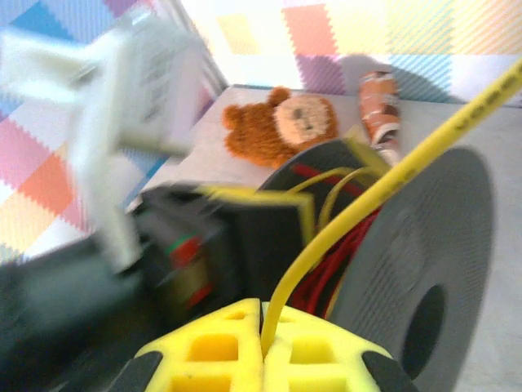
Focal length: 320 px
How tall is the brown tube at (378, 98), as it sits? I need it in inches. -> 2.5 in
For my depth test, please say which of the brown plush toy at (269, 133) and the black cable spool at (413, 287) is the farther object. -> the brown plush toy
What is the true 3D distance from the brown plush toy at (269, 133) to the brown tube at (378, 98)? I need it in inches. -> 6.7 in
